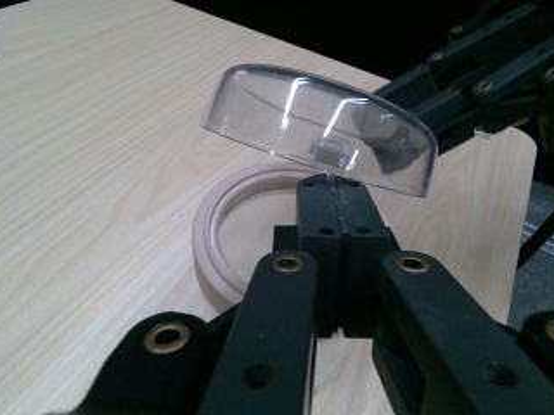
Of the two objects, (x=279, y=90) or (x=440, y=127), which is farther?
(x=440, y=127)

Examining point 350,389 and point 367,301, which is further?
point 350,389

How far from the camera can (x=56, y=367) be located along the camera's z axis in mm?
200

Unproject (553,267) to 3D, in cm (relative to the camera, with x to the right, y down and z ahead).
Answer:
(78.9, 17.1, 101.4)

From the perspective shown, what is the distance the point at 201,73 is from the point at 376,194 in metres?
0.231

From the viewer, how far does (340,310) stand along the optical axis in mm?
85

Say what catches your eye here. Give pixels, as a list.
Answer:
- clear lid (322,130)
- container (225,234)

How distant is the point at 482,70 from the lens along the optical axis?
0.567 feet

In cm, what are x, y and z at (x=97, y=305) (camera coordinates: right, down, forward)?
(-10.3, 5.6, 22.3)

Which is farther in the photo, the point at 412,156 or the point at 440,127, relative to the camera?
the point at 440,127

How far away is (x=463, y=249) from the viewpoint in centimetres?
26.6

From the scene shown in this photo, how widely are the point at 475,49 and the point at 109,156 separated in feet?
0.869

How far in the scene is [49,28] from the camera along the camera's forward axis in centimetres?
44.2

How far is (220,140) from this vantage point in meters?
0.329

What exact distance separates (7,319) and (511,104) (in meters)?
0.269

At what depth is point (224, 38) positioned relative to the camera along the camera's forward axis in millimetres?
459

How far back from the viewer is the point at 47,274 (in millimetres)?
235

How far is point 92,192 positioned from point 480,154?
334mm
